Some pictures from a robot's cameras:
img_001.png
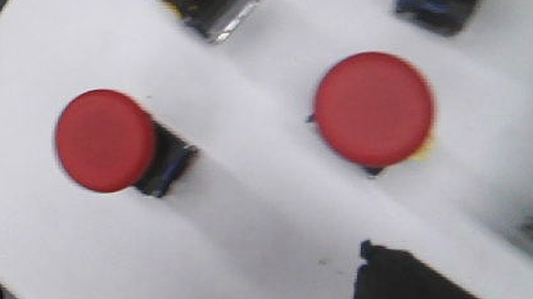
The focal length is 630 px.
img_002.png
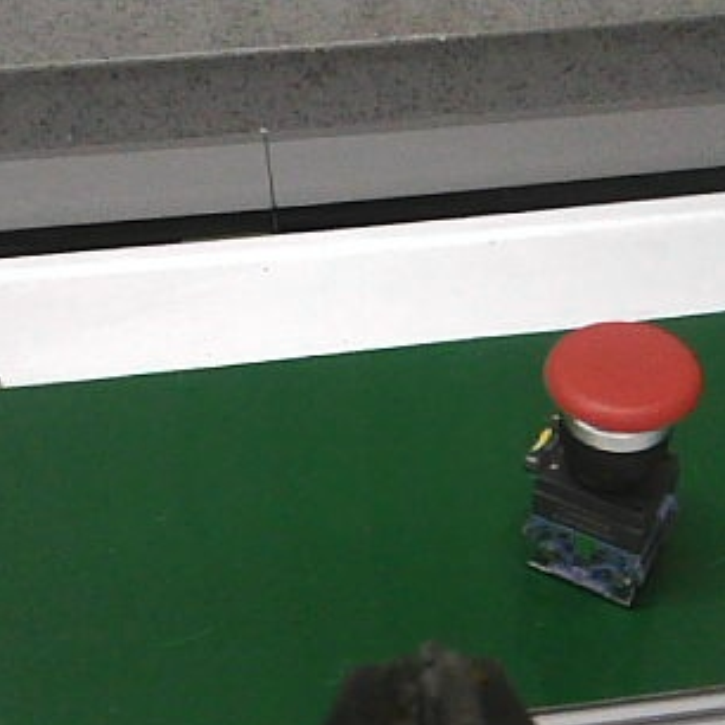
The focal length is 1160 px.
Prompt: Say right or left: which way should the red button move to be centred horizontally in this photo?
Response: Left.

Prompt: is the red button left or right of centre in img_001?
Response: Left.

